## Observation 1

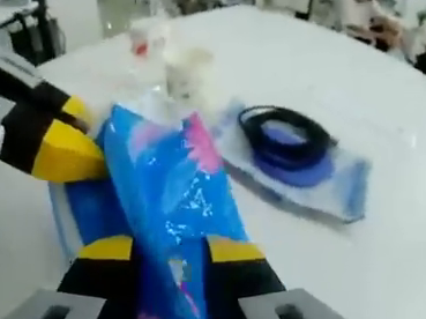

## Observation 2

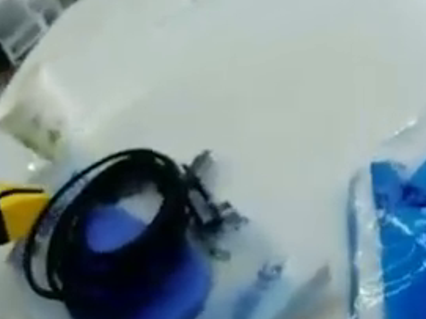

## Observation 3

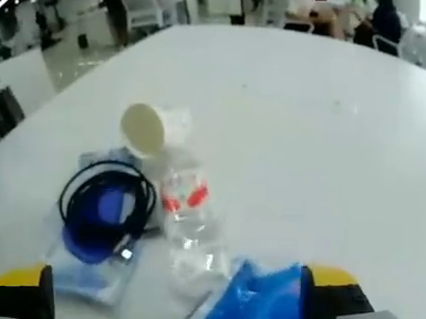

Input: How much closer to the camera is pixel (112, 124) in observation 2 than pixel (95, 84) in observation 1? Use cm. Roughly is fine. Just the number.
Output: 9
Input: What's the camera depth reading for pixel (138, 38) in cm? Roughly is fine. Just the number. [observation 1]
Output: 30
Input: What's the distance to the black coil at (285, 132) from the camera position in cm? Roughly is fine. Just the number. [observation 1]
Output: 31
